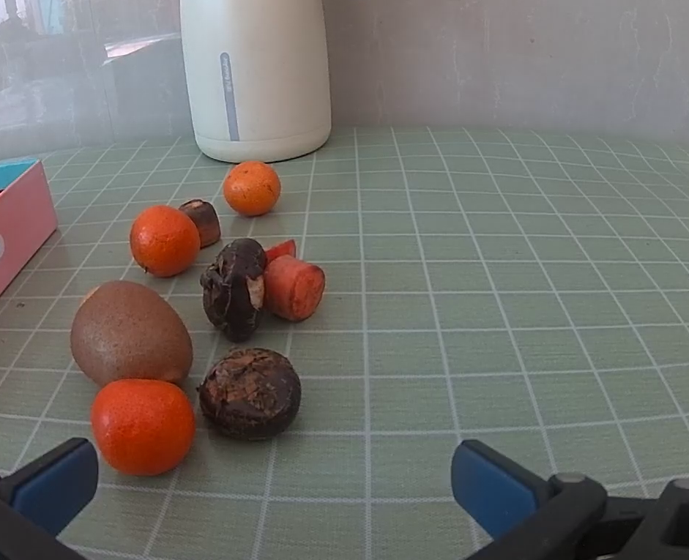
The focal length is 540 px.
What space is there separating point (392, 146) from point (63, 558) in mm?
472

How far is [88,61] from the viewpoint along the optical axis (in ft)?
1.768

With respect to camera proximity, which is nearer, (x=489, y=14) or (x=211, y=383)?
(x=211, y=383)

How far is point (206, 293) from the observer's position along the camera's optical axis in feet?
0.853

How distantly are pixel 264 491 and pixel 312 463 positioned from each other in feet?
0.074

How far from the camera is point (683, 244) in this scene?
1.133 ft

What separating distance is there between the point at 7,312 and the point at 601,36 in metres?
0.610

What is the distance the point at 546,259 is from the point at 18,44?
1.982 ft

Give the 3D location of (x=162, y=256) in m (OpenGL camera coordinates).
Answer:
(-0.103, 0.014, -0.299)

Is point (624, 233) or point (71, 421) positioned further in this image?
point (624, 233)

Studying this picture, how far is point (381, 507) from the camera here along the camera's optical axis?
18.3 centimetres

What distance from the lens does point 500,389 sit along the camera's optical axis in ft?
0.771

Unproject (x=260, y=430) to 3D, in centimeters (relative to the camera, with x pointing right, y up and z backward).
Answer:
(-3.2, -5.8, -20.2)

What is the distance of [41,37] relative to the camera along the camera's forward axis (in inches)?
20.49

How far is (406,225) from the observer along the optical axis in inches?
14.44

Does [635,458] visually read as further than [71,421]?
No

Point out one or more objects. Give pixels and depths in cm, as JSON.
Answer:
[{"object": "kiwi", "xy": [130, 342], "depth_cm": 20.8}, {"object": "white jug", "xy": [255, 39], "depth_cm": 41.4}]

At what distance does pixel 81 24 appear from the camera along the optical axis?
0.516 m
